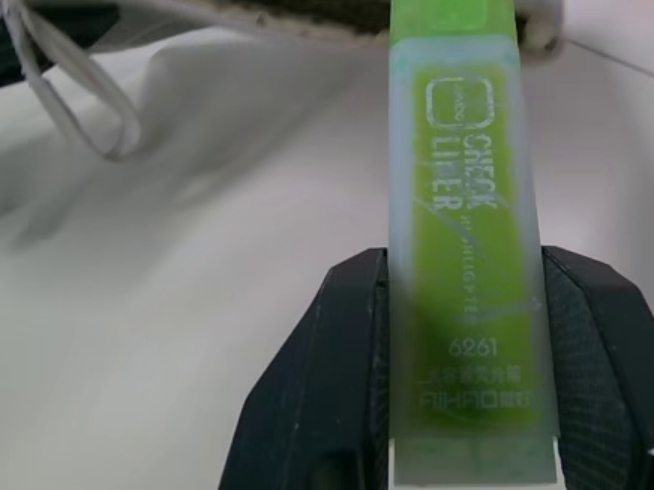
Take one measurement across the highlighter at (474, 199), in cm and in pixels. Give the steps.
True size ≈ 2.2 cm
Opposite edges: (391, 200), (535, 199)
Size in pixels = √((535 − 391)² + (200 − 199)²) = 144 px
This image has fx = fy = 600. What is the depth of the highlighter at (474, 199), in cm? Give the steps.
Distance = focal length × true size ÷ size in pixels = 600 × 2.2 ÷ 144 = 9.2 cm
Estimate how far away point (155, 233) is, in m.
0.227
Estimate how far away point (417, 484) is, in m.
0.081
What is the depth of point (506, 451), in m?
0.079
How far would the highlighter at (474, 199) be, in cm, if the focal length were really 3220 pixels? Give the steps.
Distance = focal length × true size ÷ size in pixels = 3220 × 2.2 ÷ 144 = 49.2 cm
